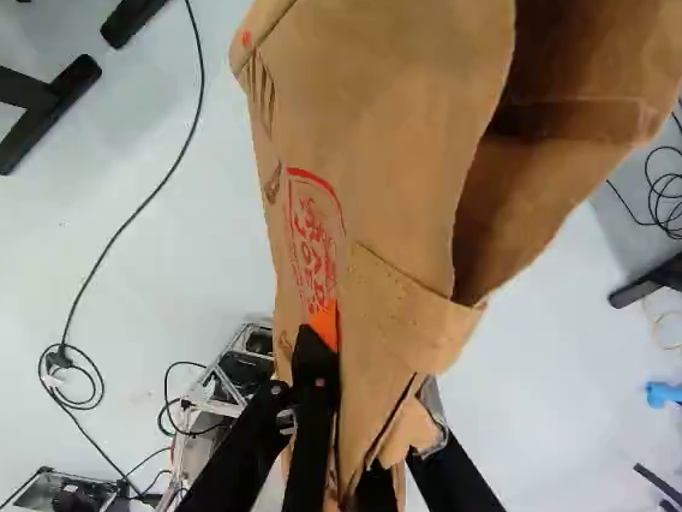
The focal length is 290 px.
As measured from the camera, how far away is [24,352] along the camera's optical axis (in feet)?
4.025

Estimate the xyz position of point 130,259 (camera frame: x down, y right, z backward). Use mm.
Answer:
(13, -867, -1165)

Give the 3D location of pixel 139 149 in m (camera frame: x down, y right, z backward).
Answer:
(-0.403, -0.764, -1.090)

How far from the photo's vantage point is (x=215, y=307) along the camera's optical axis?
1205mm

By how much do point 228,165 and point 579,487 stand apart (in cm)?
227.8

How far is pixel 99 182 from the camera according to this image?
3.642ft

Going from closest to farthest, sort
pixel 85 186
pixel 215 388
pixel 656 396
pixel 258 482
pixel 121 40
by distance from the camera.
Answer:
pixel 258 482 → pixel 215 388 → pixel 121 40 → pixel 85 186 → pixel 656 396

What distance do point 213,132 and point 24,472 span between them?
6.478 feet

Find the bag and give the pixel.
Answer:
(376, 148)

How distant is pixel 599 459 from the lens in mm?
1363

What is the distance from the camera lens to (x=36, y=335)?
1.214 metres

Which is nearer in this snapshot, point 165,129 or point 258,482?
point 258,482

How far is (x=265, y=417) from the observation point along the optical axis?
4.33 inches

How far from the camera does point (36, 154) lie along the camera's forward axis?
3.570 feet

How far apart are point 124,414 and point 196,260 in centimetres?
84.5

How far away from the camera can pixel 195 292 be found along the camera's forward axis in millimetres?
1193

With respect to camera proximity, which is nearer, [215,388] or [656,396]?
[215,388]

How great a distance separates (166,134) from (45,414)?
1.443 metres
